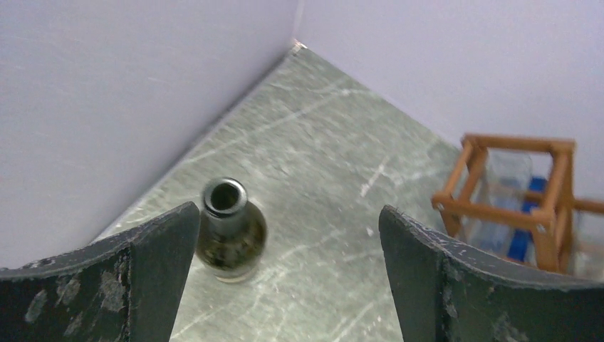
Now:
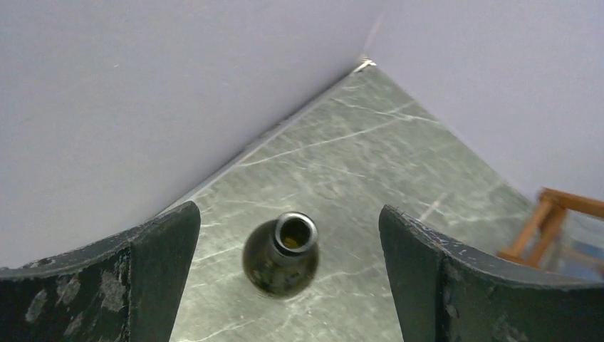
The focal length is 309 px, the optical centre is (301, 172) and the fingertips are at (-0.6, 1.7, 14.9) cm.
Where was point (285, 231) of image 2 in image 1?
[216, 197]
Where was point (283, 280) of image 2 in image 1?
[234, 252]
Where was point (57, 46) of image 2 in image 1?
out of view
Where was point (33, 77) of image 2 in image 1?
out of view
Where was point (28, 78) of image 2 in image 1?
out of view
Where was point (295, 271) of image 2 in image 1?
[243, 242]
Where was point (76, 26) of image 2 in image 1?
out of view
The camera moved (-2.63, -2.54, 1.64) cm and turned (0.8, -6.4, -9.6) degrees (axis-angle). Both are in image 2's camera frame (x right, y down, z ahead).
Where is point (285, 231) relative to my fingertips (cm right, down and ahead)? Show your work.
Same point in image 1: (216, 197)
Lens distortion: small
With the camera's turn undone = (216, 197) rotated by (-0.8, 6.4, 9.6) degrees = (249, 189)
Parallax in y = 189 - 231 = -42 px
Pixels from centre = 189 - 172 = 17 px
Depth = (focal length · move down - pixels from centre · move ahead) / parallax = (309 · (-2.54) - 17 · 1.64) / (-42) = (-784.86 - 27.88) / (-42) = -812.74 / (-42) = 19.4 cm
Right of the camera = (x - centre x) · depth / focal length = (285 - 301) · 19.4 / 309 = -1.0 cm
Down from the camera = (y - centre y) · depth / focal length = (231 - 172) · 19.4 / 309 = 3.7 cm
From the fingertips = (right, down, depth) - fingertips = (-1.0, 3.7, 19.4) - (-0.6, 1.7, 14.9) = (-0.4, 2.0, 4.5) cm
Would closing now pinch that exact spot? no
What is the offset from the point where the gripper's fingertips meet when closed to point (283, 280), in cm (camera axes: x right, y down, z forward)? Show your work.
Same point in image 1: (234, 252)
Lens distortion: small
With the camera's turn undone = (234, 252) rotated by (-0.8, 6.4, 9.6) degrees = (257, 246)
Parallax in y = 246 - 280 = -34 px
Pixels from centre = 246 - 172 = 74 px
Depth = (focal length · move down - pixels from centre · move ahead) / parallax = (309 · (-2.54) - 74 · 1.64) / (-34) = (-784.86 - 121.36) / (-34) = -906.22 / (-34) = 26.7 cm
Right of the camera = (x - centre x) · depth / focal length = (283 - 301) · 26.7 / 309 = -1.6 cm
Down from the camera = (y - centre y) · depth / focal length = (280 - 172) · 26.7 / 309 = 9.3 cm
From the fingertips = (right, down, depth) - fingertips = (-1.6, 9.3, 26.7) - (-0.6, 1.7, 14.9) = (-1.0, 7.6, 11.8) cm
Would closing now pinch that exact spot? no
